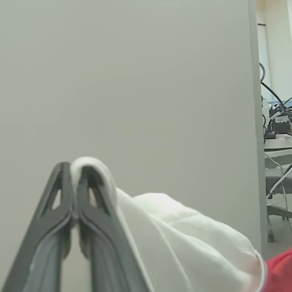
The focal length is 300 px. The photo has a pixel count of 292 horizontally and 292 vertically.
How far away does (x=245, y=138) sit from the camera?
0.876 meters

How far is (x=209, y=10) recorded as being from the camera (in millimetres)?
817

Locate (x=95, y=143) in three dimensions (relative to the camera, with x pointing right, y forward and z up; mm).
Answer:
(-111, 649, 5)

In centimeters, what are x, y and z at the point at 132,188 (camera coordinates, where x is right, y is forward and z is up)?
(-3.2, 69.6, -9.8)

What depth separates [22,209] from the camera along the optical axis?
561 millimetres

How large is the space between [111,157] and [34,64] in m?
0.263

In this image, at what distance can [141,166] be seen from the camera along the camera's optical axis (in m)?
0.710

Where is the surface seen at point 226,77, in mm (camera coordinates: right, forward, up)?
(200, 845, 178)

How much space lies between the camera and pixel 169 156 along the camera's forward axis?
752 millimetres

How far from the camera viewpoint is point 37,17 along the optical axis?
22.96 inches

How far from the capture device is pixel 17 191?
1.824 feet

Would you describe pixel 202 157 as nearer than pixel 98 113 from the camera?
No

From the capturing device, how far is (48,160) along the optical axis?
59.1 centimetres

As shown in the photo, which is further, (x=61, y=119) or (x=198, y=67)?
(x=198, y=67)

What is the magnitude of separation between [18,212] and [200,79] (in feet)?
1.798

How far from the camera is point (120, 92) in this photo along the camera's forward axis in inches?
26.90

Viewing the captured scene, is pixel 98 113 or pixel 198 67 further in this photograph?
pixel 198 67

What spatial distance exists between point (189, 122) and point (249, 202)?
0.290 metres

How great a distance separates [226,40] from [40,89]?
51.4 centimetres

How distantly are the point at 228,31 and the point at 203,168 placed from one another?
0.366 meters

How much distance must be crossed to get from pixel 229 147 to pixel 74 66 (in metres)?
0.459
